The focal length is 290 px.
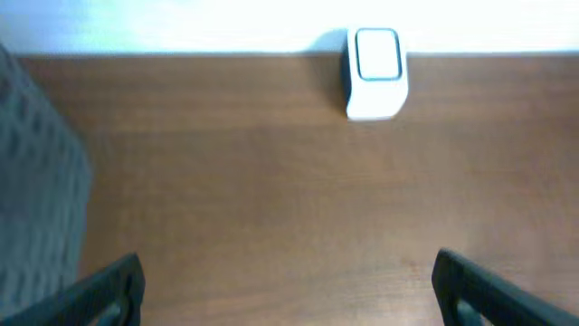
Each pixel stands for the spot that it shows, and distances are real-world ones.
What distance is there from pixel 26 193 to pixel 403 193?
45.1 cm

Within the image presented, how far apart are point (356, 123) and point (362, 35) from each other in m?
0.14

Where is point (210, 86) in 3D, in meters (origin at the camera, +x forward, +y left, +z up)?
(0.487, 0.135, 0.129)

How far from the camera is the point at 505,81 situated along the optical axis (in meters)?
0.57

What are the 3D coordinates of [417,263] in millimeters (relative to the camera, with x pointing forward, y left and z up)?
(410, -177, -140)

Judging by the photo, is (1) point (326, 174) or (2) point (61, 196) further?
(1) point (326, 174)

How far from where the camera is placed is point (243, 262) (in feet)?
1.26

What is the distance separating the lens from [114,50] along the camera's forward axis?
49.1cm

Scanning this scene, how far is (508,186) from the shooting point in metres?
0.48

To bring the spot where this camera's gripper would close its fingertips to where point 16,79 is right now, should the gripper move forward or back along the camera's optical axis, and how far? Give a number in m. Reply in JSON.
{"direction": "forward", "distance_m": 0.155}

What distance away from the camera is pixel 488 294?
0.223 ft

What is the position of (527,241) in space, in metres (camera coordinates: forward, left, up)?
(0.442, -0.360, -0.117)

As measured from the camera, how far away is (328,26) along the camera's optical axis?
0.49m

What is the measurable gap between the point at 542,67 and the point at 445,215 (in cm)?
42.2

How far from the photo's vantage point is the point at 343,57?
50.4 cm

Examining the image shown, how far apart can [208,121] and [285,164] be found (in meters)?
0.14

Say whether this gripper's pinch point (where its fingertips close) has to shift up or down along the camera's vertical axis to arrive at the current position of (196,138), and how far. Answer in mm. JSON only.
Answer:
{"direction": "up", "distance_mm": 74}

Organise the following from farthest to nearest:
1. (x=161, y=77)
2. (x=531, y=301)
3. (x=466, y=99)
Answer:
(x=466, y=99)
(x=161, y=77)
(x=531, y=301)

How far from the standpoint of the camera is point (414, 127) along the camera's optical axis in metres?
0.50

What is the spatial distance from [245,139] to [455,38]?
1.419 ft

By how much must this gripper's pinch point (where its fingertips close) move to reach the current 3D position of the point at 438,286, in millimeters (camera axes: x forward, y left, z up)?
(-4, -47, -4)

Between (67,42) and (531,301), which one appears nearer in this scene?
(531,301)

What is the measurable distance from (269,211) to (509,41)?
22.21 inches

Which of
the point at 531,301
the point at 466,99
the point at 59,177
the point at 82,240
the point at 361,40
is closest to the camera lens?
the point at 531,301

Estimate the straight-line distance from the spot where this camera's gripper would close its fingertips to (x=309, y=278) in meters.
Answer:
0.32

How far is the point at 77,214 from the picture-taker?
1.164 feet

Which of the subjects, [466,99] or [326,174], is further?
[466,99]
